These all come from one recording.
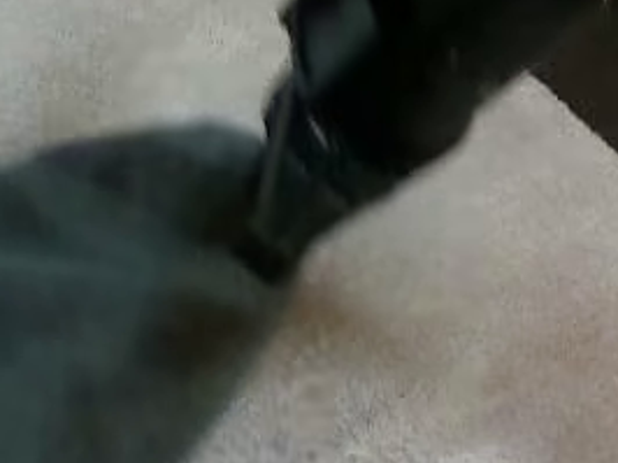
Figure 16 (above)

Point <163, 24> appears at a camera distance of 695 millimetres.
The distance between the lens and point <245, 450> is 532 millimetres.
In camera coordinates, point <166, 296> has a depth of 553 millimetres.
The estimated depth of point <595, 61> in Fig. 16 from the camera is 1249 millimetres.
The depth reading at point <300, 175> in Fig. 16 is 452 millimetres.
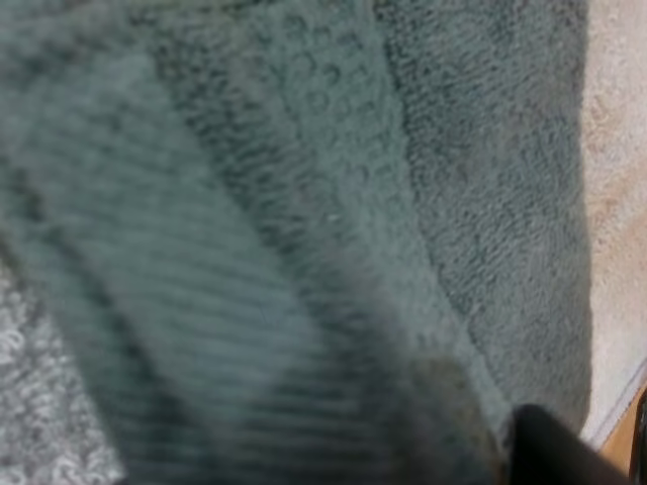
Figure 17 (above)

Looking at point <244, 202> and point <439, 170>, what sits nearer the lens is point <244, 202>.
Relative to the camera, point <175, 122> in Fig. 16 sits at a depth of 650 millimetres.
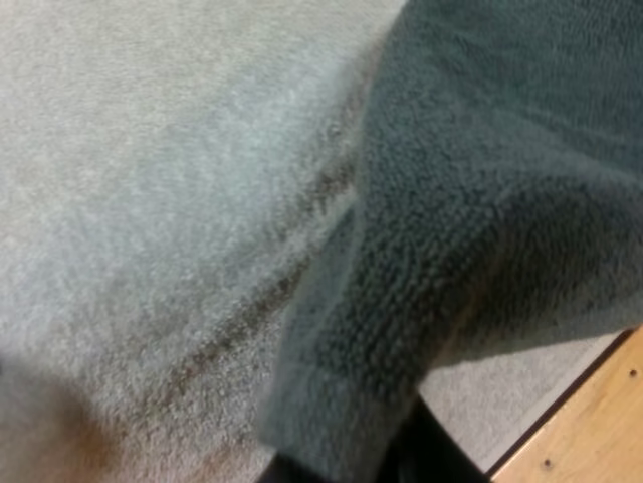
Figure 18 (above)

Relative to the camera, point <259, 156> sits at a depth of 328 millimetres.
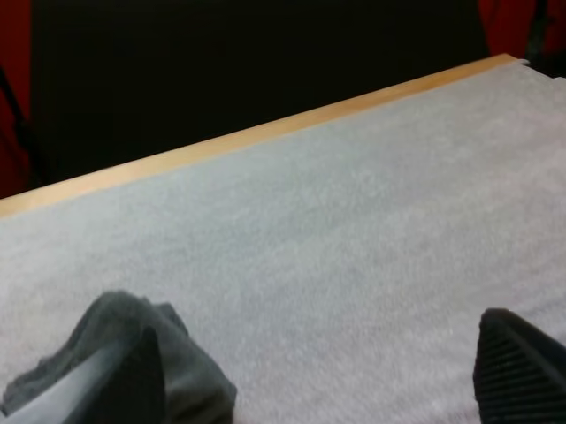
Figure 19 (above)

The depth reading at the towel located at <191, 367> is 424 millimetres.
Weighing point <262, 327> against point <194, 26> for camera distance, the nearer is point <262, 327>.
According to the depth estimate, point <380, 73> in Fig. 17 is 115 millimetres from the camera.
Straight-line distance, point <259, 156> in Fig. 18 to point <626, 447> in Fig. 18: 244 millimetres.
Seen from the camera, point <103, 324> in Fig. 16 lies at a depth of 531 millimetres.
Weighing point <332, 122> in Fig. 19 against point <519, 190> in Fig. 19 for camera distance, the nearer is point <519, 190> in Fig. 19.
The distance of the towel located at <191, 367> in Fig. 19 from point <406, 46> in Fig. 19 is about 1103 millimetres.
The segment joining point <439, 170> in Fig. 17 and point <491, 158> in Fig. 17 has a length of 19 millimetres.
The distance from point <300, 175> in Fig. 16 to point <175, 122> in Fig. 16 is 209 millimetres.
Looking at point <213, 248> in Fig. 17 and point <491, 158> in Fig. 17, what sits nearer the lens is point <213, 248> in Fig. 17.
